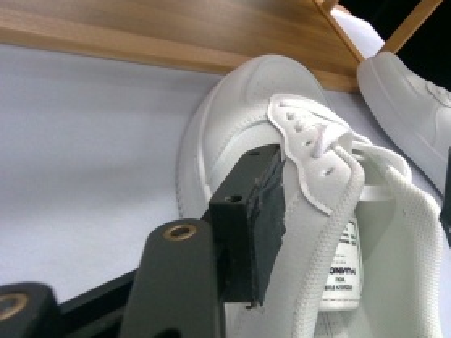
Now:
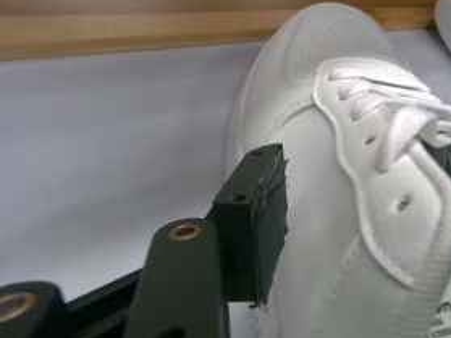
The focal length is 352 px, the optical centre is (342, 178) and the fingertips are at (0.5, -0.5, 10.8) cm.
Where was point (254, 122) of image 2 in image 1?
[216, 128]
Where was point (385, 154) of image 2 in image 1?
[318, 149]
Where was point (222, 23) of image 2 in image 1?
[187, 53]
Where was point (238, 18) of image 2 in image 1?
[201, 52]
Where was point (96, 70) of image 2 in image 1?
[71, 66]
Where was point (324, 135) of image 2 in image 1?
[274, 139]
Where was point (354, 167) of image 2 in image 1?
[297, 156]
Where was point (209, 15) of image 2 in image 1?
[177, 45]
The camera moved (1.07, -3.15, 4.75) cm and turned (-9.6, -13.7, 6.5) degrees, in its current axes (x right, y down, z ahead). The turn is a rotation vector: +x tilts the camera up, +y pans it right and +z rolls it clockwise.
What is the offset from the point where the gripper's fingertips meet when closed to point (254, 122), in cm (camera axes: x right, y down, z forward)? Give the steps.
In image 1: (216, 128)
Lens distortion: small
With the camera's turn undone = (216, 128) rotated by (9.6, 13.7, -6.5) degrees = (294, 80)
Parallax in y = 80 - 122 = -42 px
Pixels from centre = 80 - 178 = -98 px
Depth = (focal length * move down - pixels from centre * move ahead) / parallax = (352 * (-3.15) - (-98) * 4.75) / (-42) = (-1108.8 - (-465.5)) / (-42) = -643.3 / (-42) = 15.3 cm
Right of the camera = (x - centre x) * depth / focal length = (254 - 342) * 15.3 / 352 = -3.8 cm
Down from the camera = (y - centre y) * depth / focal length = (122 - 178) * 15.3 / 352 = -2.4 cm
Offset = (right, down, depth) - fingertips = (-3.8, -2.4, 15.3) - (0.5, -0.5, 10.8) = (-4.3, -1.9, 4.5) cm
Would closing now pinch that exact spot? no
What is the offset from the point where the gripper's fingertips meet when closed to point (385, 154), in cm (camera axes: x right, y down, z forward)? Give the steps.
In image 1: (318, 149)
Lens distortion: small
With the camera's turn undone = (318, 149) rotated by (9.6, 13.7, -6.5) degrees = (397, 86)
Parallax in y = 86 - 154 = -68 px
Pixels from centre = 86 - 178 = -92 px
Depth = (focal length * move down - pixels from centre * move ahead) / parallax = (352 * (-3.15) - (-92) * 4.75) / (-68) = (-1108.8 - (-437)) / (-68) = -671.8 / (-68) = 9.9 cm
Right of the camera = (x - centre x) * depth / focal length = (385 - 342) * 9.9 / 352 = 1.2 cm
Down from the camera = (y - centre y) * depth / focal length = (154 - 178) * 9.9 / 352 = -0.7 cm
Offset = (right, down, depth) - fingertips = (1.2, -0.7, 9.9) - (0.5, -0.5, 10.8) = (0.7, -0.2, -0.9) cm
Would closing now pinch that exact spot? yes
